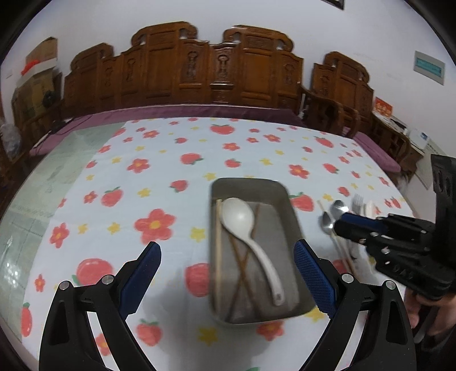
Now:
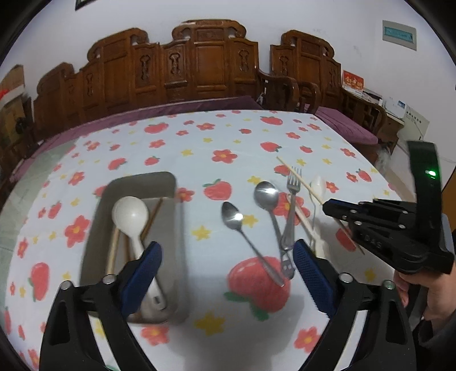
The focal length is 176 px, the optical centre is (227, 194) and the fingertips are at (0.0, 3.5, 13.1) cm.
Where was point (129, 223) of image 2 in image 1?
[237, 224]
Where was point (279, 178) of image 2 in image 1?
[343, 198]
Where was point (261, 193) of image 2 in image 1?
[337, 210]
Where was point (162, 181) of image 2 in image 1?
[269, 188]
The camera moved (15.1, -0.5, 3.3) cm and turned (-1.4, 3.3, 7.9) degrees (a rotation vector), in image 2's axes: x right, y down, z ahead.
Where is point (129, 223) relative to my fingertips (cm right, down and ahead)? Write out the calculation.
In image 1: (237, 224)
Lens distortion: too large to triangulate
Depth by eye ≈ 22.7 cm
Right of the camera ≈ -14.4 cm
Down from the camera ≈ 4.3 cm
Offset = (right, down, depth) - fingertips = (-14.4, 4.3, 22.7) - (0.0, 3.5, 13.1) = (-14.4, 0.8, 9.6) cm
Between the fingers? no
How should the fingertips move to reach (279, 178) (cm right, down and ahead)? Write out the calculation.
In image 1: (343, 198)
Lens distortion: too large to triangulate
Depth by eye ≈ 33.5 cm
Right of the camera ≈ 10.2 cm
Down from the camera ≈ -3.1 cm
Offset = (right, down, depth) - fingertips = (10.2, -3.1, 33.5) - (0.0, 3.5, 13.1) = (10.2, -6.6, 20.4) cm
Between the fingers? no
